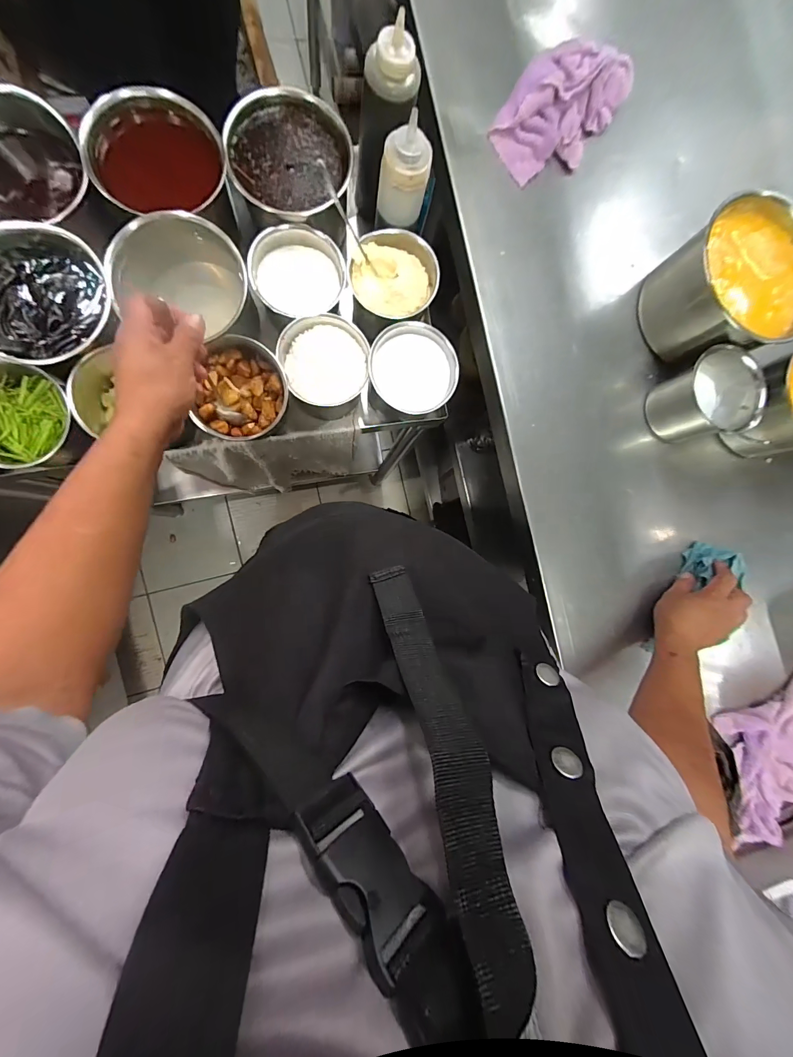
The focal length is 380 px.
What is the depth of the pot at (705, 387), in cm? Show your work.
Edges: (646, 396), (767, 396)
True size ≈ 17.6 cm
Apparent size = 767 − 646 = 121 px
Distance from the camera = focal length × true size ÷ apparent size = 380 × 17.6 ÷ 121 = 55.3 cm
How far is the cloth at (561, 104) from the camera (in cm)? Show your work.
Edges: (611, 47), (518, 185)
True size ≈ 24.0 cm
Apparent size = √((611 − 518)² + (185 − 47)²) = 166 px
Distance from the camera = focal length × true size ÷ apparent size = 380 × 24.0 ÷ 166 = 54.9 cm
